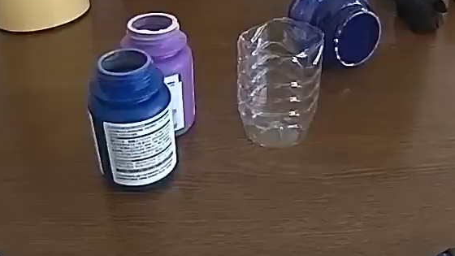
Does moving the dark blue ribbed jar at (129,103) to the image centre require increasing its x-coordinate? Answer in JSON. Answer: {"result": "yes"}
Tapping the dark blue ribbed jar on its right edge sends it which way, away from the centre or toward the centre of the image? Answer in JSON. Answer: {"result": "away from the centre"}
